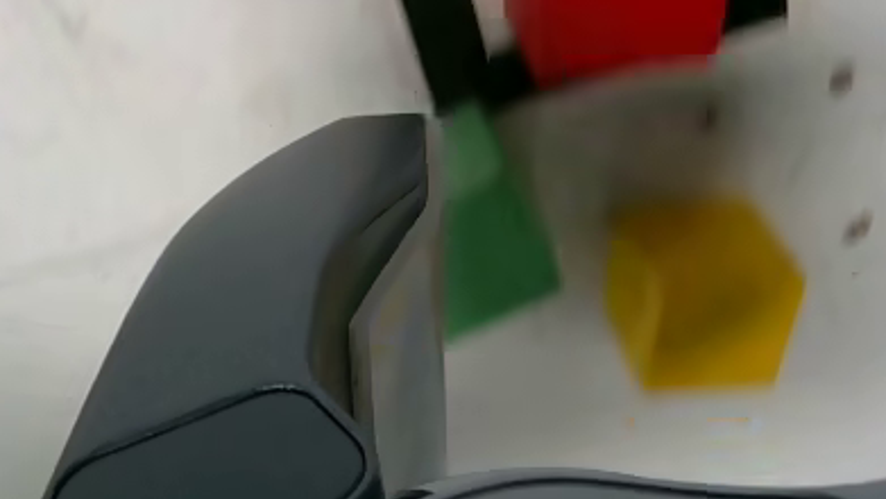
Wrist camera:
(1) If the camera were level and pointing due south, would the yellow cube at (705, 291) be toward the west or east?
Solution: west
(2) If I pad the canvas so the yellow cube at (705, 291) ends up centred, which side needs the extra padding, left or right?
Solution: right
